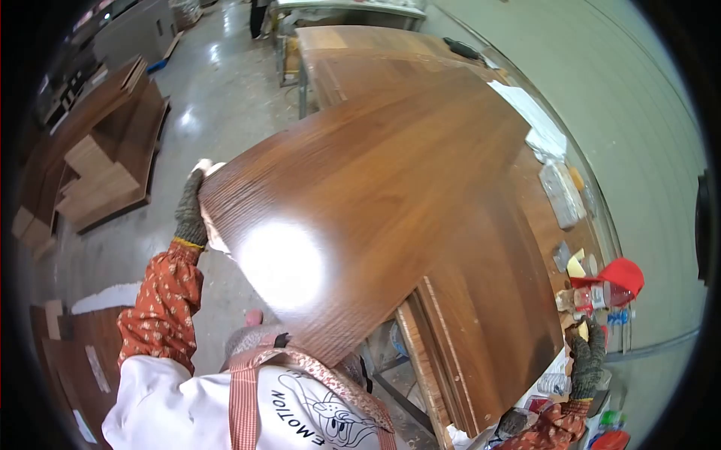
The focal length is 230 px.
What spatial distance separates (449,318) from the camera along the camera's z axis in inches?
13.39

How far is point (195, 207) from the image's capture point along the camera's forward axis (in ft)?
0.967

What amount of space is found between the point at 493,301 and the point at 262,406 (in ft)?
1.324

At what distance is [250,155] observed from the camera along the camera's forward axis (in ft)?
1.157

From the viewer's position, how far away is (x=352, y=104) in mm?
453

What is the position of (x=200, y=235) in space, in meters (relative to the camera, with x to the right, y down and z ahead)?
(-0.261, 0.011, 0.306)

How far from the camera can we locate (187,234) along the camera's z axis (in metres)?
0.285

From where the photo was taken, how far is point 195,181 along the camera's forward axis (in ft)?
0.972

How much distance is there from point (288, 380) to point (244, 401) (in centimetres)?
6.6

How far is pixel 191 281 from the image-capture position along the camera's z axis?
0.271 meters

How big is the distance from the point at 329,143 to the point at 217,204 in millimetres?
224

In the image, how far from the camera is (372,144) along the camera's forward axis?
0.408 meters

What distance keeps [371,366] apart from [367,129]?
1.181m

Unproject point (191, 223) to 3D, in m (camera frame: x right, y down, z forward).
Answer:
(-0.268, -0.007, 0.288)

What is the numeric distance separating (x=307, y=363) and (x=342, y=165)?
1.003 feet

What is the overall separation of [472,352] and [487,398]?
0.117 m

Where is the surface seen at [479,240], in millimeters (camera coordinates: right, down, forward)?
(219, 23, 391)

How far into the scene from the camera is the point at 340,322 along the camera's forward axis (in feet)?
0.954
